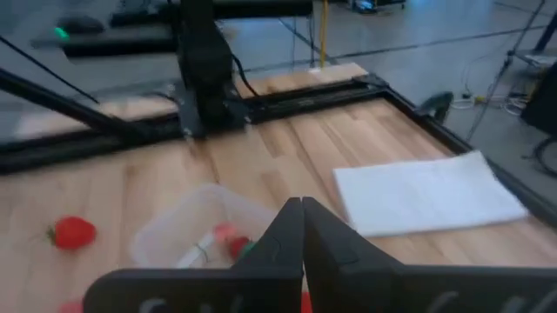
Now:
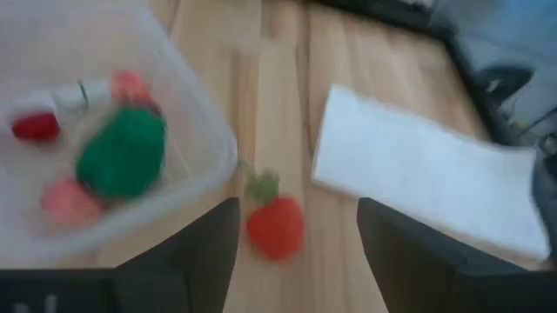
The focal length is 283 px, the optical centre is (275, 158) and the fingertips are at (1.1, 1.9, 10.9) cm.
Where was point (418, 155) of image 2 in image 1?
[411, 188]
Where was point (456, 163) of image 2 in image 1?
[438, 181]
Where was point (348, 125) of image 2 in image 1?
[359, 191]
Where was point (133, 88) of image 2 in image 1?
[227, 232]
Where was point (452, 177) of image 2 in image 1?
[440, 192]
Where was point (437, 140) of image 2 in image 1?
[418, 172]
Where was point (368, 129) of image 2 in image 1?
[372, 187]
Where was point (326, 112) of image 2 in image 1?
[342, 189]
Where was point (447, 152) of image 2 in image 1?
[428, 176]
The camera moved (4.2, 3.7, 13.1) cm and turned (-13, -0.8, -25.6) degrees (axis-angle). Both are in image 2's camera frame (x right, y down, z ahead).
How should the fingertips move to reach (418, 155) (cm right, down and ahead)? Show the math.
In image 1: (411, 188)
Lens distortion: small
With the camera's turn undone = (411, 188) rotated by (13, 0.8, 25.6) degrees = (401, 182)
Shift in y = 182 − 155 = 27 px
Pixels from centre = 182 − 158 = 24 px
Depth = (focal length × move down − pixels from centre × move ahead) ÷ shift = (283 × 3.7 − 24 × 13.1) ÷ 27 = (1047.1 − 314.4) ÷ 27 = 732.7 ÷ 27 = 27.1 cm
Right of the camera = (x − centre x) × depth ÷ focal length = (418 − 275) × 27.1 ÷ 283 = 13.7 cm
Down from the camera = (y − centre y) × depth ÷ focal length = (155 − 158) × 27.1 ÷ 283 = -0.3 cm
From the fingertips = (right, down, depth) − fingertips = (13.7, -0.3, 27.1) − (1.1, 1.9, 10.9) = (12.6, -2.2, 16.2) cm
Is that point where the fingertips would close? no
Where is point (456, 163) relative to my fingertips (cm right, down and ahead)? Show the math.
In image 1: (438, 181)
Lens distortion: small
With the camera's turn undone = (438, 181) rotated by (13, 0.8, 25.6) degrees = (428, 187)
Shift in x = 428 − 456 = -28 px
Pixels from centre = 428 − 275 = 153 px
Depth = (focal length × move right − pixels from centre × move ahead) ÷ shift = (283 × 4.2 − 153 × 13.1) ÷ (-28) = (1188.6 − 2004.3) ÷ (-28) = -815.7 ÷ (-28) = 29.1 cm
Right of the camera ≈ 18.8 cm
Down from the camera ≈ 0.6 cm
From the fingertips = (right, down, depth) − fingertips = (18.8, 0.6, 29.1) − (1.1, 1.9, 10.9) = (17.7, -1.3, 18.2) cm
Is that point where the fingertips would close? no
